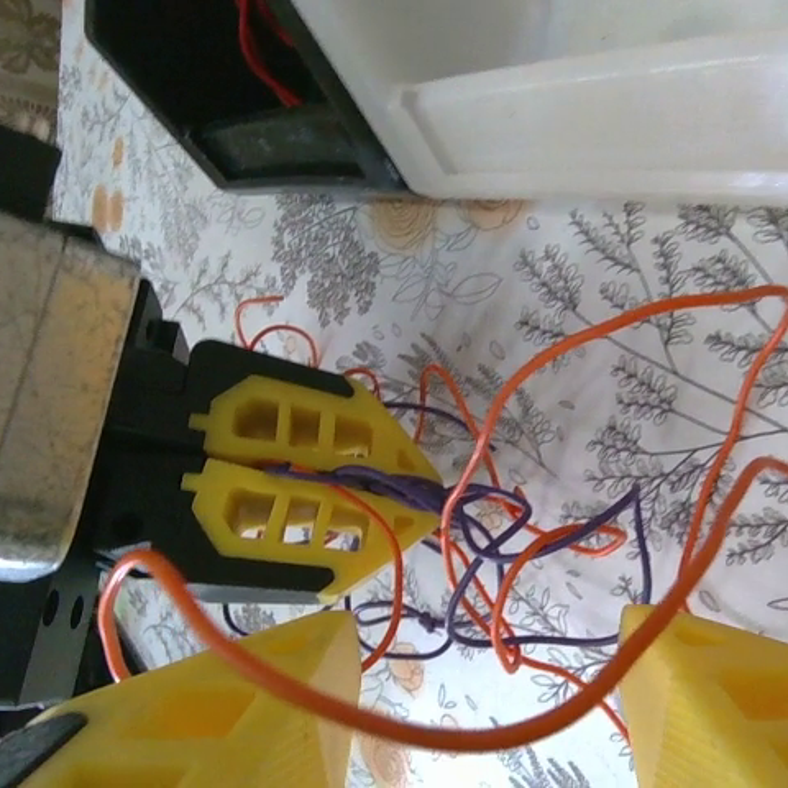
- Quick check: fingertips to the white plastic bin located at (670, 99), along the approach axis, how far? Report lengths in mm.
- ~44 mm
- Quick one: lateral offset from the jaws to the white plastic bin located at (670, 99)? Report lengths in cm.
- 3.0 cm to the right
